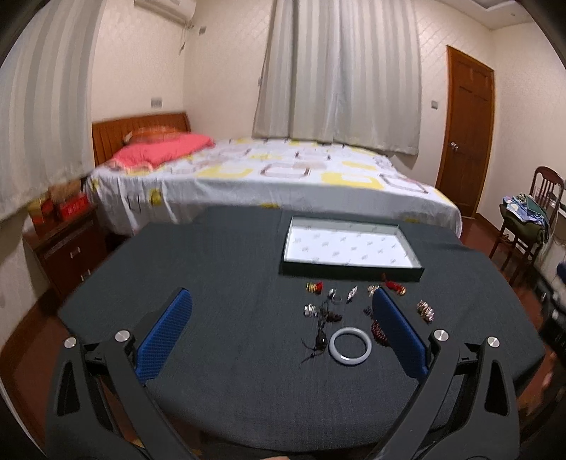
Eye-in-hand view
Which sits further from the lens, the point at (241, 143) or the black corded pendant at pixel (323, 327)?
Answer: the point at (241, 143)
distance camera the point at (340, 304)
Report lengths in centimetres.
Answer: roughly 37.3 cm
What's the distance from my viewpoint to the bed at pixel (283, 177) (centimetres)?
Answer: roughly 87.6 cm
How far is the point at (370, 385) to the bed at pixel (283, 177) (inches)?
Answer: roughly 31.0 in
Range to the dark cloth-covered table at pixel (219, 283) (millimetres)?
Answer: roughly 414 mm
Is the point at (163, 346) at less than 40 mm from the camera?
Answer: no
